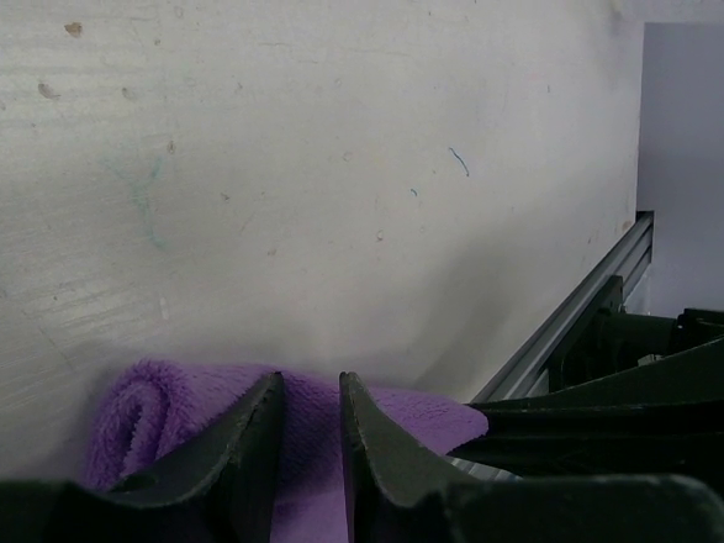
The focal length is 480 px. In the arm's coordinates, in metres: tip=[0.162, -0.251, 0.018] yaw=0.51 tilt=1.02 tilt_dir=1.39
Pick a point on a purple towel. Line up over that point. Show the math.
Purple towel: pixel (160, 404)
Going straight down, the gripper lands at: (300, 376)
Gap right in the picture: about -0.046 m
Gap up in the picture: about 0.002 m
Picture right, in the arm's axes = (cos(yaw), sin(yaw)) = (cos(0.51), sin(0.51)) = (0.873, 0.488)
Picture up, in the arm's axes = (-sin(yaw), cos(yaw)) = (-0.488, 0.873)
Move = gap right * picture right + gap up * picture up = -0.046 * (0.873, 0.488) + 0.002 * (-0.488, 0.873) = (-0.041, -0.021) m
Target = tip + move = (0.162, -0.251) + (-0.041, -0.021) = (0.121, -0.272) m
Length of the move = sqrt((-0.041)^2 + (-0.021)^2) = 0.046 m
Lined up to begin with (within 0.02 m)? 0.046 >= 0.02, so no
